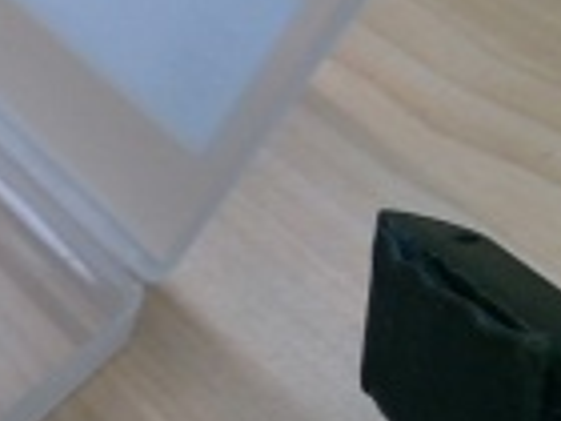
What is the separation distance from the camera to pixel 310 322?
177 millimetres

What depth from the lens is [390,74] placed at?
211 mm

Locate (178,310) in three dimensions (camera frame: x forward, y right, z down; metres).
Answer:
(0.172, -0.020, 0.020)

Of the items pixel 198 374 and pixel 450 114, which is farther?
pixel 450 114

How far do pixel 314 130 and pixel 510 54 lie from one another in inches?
2.10

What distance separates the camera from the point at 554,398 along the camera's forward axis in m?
0.076

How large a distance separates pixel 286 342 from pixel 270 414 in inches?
0.59

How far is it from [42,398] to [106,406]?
0.012m

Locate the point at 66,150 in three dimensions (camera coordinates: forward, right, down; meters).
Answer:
(0.181, -0.045, -0.013)

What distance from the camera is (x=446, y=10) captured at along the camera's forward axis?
224mm

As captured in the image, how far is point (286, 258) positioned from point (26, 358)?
0.056 metres

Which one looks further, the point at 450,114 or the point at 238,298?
the point at 450,114

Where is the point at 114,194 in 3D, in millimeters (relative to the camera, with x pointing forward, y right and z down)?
(180, -35, -3)

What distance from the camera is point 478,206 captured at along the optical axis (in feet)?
0.651

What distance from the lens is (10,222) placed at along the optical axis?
0.173m

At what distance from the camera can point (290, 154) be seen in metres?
0.195

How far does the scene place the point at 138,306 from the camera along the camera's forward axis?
170 mm

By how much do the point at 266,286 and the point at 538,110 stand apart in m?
0.079

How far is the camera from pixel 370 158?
199mm
